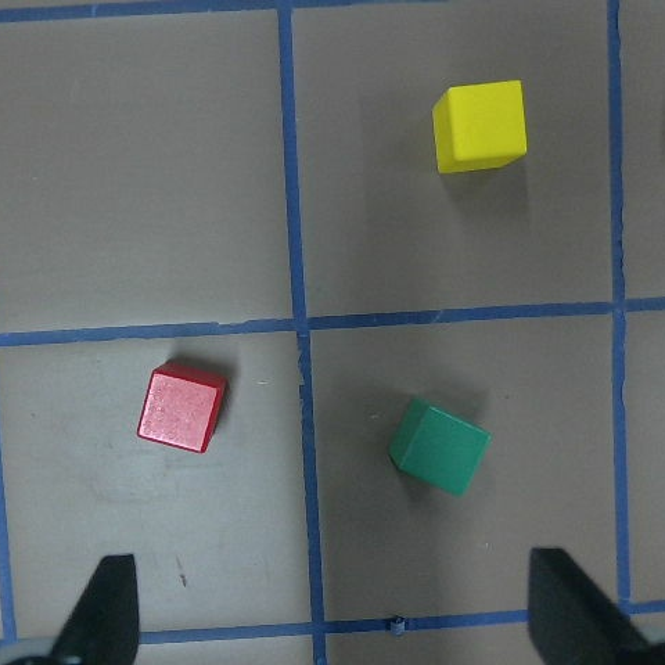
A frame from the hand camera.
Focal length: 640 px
**Question:** Which side of the fingers is the red block on, and how far over (millimetres)? Use signs: + is right.
**Answer:** -79

**Question:** How far ahead, along the approach direction, is the red block from the gripper fingers (millimetres)?
**Answer:** 277

